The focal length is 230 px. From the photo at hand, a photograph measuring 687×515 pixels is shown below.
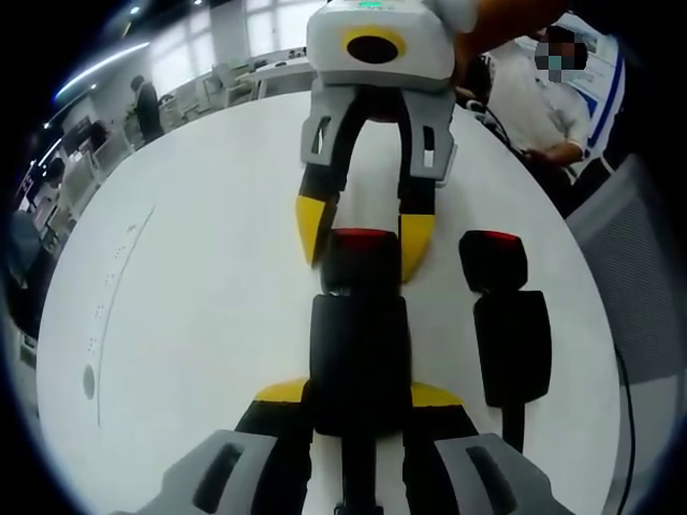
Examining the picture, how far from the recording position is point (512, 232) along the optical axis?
0.626 feet

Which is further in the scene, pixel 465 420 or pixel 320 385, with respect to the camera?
pixel 320 385

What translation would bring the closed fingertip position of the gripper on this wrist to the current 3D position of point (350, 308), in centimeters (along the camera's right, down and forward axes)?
(-0.5, -4.1, 0.5)

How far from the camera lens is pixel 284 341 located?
0.136m

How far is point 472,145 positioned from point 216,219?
378 millimetres

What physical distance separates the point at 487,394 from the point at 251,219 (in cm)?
23.1

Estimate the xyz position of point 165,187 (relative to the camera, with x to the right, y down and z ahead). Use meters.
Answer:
(-0.275, -0.129, 0.232)

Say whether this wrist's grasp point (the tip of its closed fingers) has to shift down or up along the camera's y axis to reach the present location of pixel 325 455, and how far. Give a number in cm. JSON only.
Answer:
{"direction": "down", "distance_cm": 4.6}

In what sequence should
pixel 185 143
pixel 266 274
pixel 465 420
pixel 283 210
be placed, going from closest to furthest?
1. pixel 465 420
2. pixel 266 274
3. pixel 283 210
4. pixel 185 143

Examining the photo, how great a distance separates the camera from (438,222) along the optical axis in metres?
0.190

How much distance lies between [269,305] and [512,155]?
449 millimetres

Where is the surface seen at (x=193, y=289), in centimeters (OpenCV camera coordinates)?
(-13.0, 1.2, 15.3)

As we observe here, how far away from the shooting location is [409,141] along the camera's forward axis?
0.404ft

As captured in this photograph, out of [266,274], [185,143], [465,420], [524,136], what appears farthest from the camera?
[524,136]

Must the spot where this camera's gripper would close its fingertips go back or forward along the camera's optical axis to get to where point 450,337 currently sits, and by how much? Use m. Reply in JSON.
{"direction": "forward", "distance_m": 0.023}

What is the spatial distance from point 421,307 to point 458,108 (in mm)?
560

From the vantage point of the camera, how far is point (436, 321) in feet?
0.474

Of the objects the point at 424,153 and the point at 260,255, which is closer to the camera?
the point at 424,153

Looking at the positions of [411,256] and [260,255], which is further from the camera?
[260,255]

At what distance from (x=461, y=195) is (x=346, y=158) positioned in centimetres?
13.7

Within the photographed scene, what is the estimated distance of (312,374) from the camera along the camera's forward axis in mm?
100

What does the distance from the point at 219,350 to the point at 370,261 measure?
119 mm

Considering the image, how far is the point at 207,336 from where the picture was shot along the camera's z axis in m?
0.134

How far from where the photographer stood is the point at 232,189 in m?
0.214

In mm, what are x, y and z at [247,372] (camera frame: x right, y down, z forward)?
(-67, 62, 124)

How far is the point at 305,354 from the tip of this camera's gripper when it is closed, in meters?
0.038

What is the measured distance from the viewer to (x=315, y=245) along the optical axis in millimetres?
155
